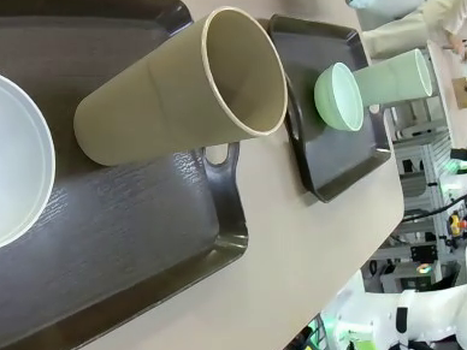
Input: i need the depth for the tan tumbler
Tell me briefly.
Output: That's 26.0 cm.
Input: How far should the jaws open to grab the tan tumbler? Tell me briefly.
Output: Just about 7.9 cm.
